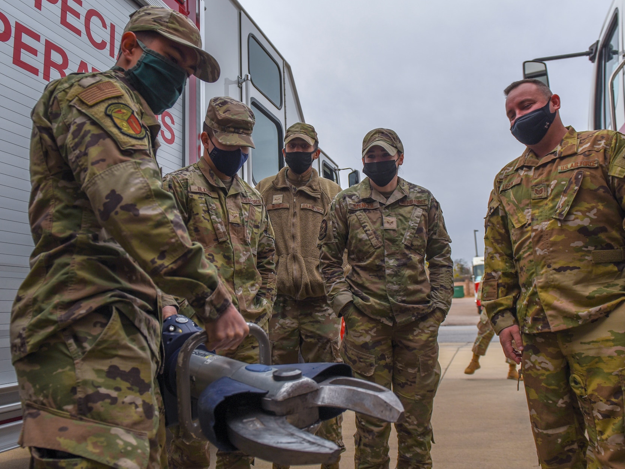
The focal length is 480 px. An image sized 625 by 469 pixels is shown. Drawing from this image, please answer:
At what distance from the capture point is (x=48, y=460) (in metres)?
1.02

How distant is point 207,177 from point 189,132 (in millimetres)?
623

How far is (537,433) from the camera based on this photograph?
208 centimetres

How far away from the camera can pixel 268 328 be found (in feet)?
9.78

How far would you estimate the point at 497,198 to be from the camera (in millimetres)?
2404

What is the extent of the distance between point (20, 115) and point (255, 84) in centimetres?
223

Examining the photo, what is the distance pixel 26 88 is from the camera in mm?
2075

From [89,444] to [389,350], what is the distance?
1790 millimetres

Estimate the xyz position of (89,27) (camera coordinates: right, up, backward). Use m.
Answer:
(-1.11, 1.03, -2.42)

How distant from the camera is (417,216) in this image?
2.73 meters

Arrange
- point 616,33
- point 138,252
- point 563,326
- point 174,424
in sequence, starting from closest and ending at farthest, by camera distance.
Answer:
point 138,252, point 174,424, point 563,326, point 616,33

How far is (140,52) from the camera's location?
1.40 metres

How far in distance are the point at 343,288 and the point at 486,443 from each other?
1.64 meters

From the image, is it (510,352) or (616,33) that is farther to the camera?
(616,33)

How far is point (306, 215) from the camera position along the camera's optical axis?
129 inches

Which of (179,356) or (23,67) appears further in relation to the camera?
(23,67)

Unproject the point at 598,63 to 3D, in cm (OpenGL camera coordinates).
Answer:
(233, 139, -389)

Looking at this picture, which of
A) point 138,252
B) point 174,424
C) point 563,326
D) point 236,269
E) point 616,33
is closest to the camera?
point 138,252

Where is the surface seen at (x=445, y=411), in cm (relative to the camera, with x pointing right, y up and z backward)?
(116, -154, -420)

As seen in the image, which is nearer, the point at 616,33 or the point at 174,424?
the point at 174,424

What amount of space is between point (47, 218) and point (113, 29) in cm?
178

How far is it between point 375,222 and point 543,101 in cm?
105

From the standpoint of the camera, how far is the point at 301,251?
319cm
